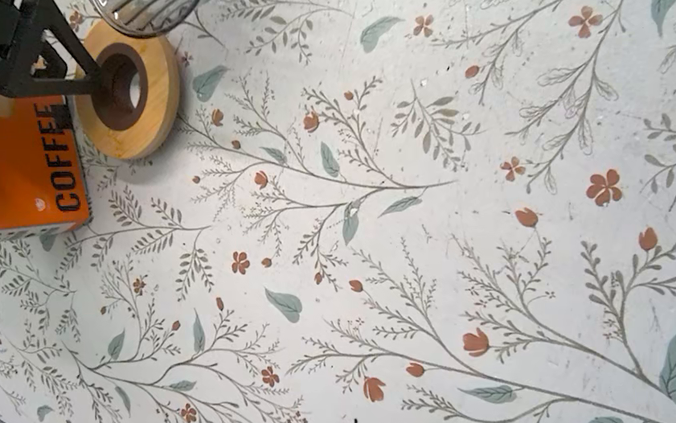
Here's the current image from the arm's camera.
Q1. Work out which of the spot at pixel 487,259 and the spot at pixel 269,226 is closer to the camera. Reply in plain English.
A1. The spot at pixel 487,259, I think.

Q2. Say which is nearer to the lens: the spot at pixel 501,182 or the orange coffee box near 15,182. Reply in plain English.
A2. The spot at pixel 501,182.

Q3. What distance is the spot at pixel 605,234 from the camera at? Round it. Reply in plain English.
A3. Roughly 30 cm from the viewpoint.

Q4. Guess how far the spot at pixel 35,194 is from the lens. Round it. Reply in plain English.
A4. The depth is 41 cm.

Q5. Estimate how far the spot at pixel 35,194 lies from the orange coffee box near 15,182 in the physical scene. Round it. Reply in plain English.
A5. About 2 cm, straight-line.

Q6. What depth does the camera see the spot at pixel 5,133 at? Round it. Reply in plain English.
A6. It's about 40 cm away.

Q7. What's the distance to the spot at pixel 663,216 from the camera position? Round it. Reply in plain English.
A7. 29 cm.

